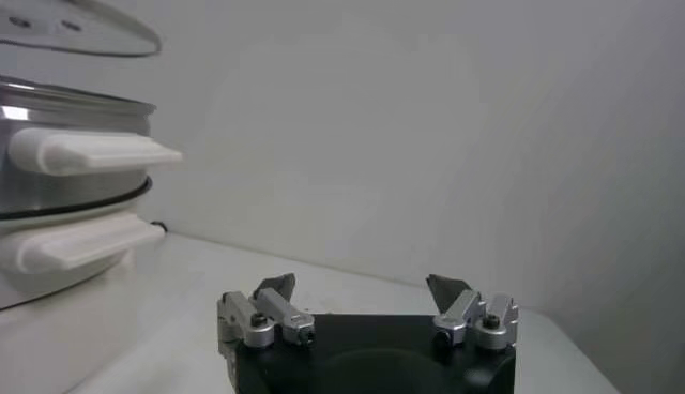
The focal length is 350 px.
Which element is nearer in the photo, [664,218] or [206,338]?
[206,338]

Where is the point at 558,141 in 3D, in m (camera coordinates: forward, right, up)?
(0.523, 0.318, 0.085)

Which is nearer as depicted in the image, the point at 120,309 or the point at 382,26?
the point at 120,309

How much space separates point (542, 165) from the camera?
1.744 feet

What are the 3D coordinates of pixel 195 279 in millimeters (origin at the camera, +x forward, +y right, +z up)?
(474, -205, -110)

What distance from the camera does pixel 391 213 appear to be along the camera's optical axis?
22.49 inches

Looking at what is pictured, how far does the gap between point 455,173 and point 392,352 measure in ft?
1.48

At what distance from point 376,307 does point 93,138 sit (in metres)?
0.39

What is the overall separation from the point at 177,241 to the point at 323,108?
33.0cm

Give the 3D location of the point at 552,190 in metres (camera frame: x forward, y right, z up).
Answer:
(0.536, 0.317, 0.013)

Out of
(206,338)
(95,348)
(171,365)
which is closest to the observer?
(95,348)

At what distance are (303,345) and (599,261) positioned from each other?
0.58 metres

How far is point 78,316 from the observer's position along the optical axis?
0.25 m

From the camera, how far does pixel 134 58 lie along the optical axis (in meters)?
0.59

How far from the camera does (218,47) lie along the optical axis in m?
0.57

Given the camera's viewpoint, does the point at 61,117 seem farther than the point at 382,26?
No

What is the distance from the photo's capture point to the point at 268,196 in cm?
59.0

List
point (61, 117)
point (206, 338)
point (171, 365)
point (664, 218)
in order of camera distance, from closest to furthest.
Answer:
point (61, 117) → point (171, 365) → point (206, 338) → point (664, 218)

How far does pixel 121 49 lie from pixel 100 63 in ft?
0.16

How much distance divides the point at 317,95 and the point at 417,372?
1.615 ft

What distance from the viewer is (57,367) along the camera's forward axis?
245mm

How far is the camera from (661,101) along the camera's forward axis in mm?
499

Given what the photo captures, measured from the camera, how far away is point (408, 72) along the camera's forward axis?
53.4 centimetres
